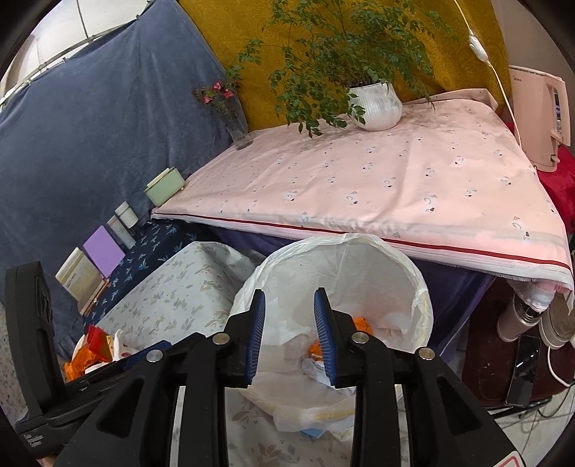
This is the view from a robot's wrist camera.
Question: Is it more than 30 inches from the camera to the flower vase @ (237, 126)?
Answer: Yes.

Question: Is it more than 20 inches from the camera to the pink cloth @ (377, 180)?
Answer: No.

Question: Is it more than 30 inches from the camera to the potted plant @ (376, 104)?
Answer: No.

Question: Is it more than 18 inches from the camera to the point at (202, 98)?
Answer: Yes.

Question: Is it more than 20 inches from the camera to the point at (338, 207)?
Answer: No.

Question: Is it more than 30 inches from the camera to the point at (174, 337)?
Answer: No.

